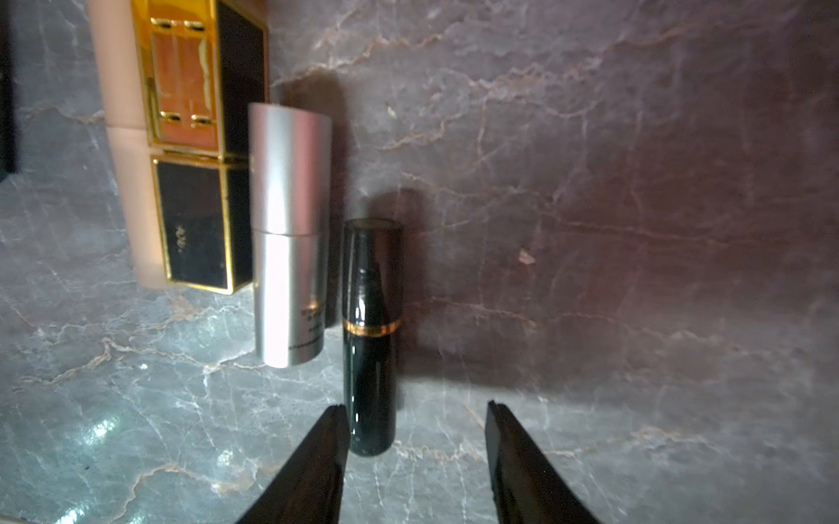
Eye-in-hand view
- Tell me the actual length of the silver tube @ column 289, row 133.
[A] 7.6 centimeters
[B] 11.4 centimeters
[C] 17.2 centimeters
[D] 25.9 centimeters
- A
